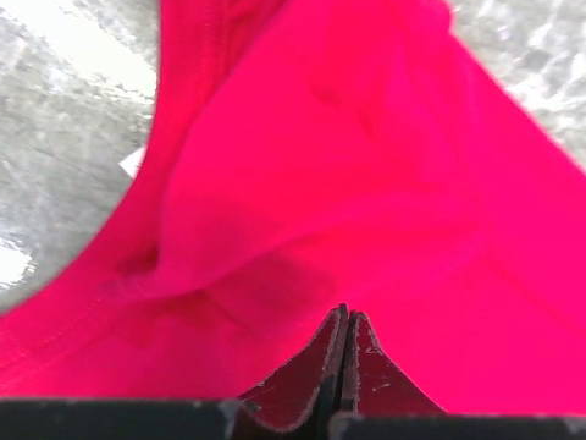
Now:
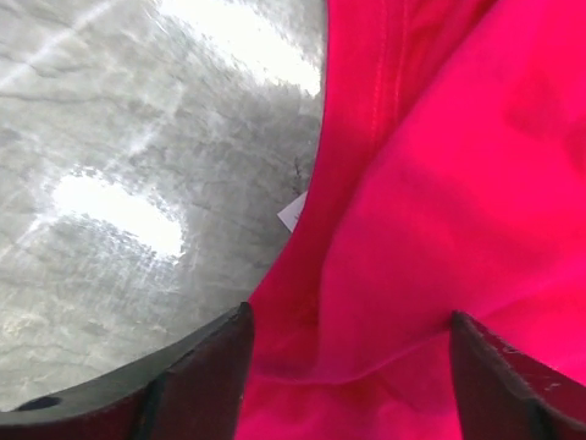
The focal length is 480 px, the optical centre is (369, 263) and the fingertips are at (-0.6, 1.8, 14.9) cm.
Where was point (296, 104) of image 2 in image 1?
[133, 69]
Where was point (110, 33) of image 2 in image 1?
out of view
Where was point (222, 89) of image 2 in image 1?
[63, 49]
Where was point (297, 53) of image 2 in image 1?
[133, 25]
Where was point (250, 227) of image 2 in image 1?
[94, 174]
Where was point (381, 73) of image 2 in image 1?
[207, 48]
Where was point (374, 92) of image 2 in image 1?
[201, 62]
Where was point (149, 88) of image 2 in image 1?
out of view
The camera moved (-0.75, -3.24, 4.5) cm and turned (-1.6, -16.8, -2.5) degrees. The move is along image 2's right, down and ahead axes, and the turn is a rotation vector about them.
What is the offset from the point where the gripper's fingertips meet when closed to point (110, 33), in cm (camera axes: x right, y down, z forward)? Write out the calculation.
In image 1: out of view, so can't triangulate
Depth ≈ 14.3 cm
Right of the camera ≈ -7.8 cm
Down from the camera ≈ -7.0 cm
Offset = (right, down, depth) − fingertips = (-7.8, -7.0, 14.3) − (-0.6, 1.8, 14.9) = (-7.2, -8.8, -0.6) cm
Between the fingers? no
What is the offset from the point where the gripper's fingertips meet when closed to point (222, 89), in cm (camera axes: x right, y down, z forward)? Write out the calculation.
In image 1: (63, 49)
Lens distortion: small
Without the rotation = (63, 49) rotated by (1.6, 16.8, 2.5) degrees = (240, 51)
Disparity in y = 51 − 89 = -38 px
Pixels from centre = 51 − 263 = -212 px
Depth = (focal length × move down − pixels from centre × move ahead) / disparity = (480 × (-3.24) − (-212) × 4.5) / (-38) = (-1555.2 − (-954)) / (-38) = -601.2 / (-38) = 15.8 cm
Right of the camera = (x − centre x) × depth / focal length = (222 − 369) × 15.8 / 480 = -4.8 cm
Down from the camera = (y − centre y) × depth / focal length = (89 − 263) × 15.8 / 480 = -5.7 cm
Offset = (right, down, depth) − fingertips = (-4.8, -5.7, 15.8) − (-0.6, 1.8, 14.9) = (-4.2, -7.5, 0.9) cm
Between the fingers? no
